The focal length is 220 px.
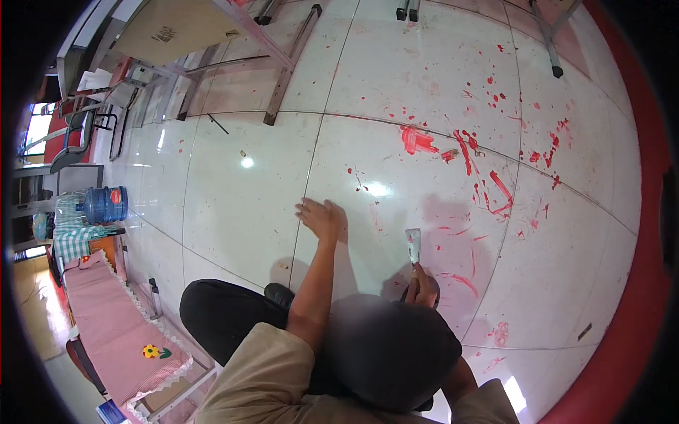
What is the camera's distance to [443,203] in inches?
21.34

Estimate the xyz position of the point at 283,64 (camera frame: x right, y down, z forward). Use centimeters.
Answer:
(-20.6, -52.4, 56.8)

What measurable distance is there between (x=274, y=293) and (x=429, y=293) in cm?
49.9

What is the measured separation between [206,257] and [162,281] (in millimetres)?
607

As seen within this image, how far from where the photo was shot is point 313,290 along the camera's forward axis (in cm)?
42.1

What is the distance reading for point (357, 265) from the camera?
2.027 ft

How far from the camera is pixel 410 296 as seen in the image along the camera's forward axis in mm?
502

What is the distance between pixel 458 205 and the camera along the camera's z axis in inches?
20.99

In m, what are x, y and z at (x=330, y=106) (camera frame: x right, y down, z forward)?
(-0.046, -0.348, 0.592)

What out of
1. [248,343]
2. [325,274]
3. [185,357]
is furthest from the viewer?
[185,357]

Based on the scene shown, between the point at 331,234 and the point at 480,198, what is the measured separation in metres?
0.414

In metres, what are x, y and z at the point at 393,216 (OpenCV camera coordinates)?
(0.131, -0.014, 0.581)

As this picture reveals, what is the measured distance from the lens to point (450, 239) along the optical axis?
548 mm

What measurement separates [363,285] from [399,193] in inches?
11.17

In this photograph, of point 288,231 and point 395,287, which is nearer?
point 395,287

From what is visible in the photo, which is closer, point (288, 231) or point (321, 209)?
point (321, 209)

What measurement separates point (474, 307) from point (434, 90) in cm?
66.2

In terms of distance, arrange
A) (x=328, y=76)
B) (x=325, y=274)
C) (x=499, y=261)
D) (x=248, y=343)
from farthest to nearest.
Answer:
(x=328, y=76) → (x=499, y=261) → (x=325, y=274) → (x=248, y=343)

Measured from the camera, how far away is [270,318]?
1.170 feet

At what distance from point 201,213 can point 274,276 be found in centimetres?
42.9

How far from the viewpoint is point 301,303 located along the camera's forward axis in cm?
40.0

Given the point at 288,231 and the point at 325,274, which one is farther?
the point at 288,231

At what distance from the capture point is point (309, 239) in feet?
2.144
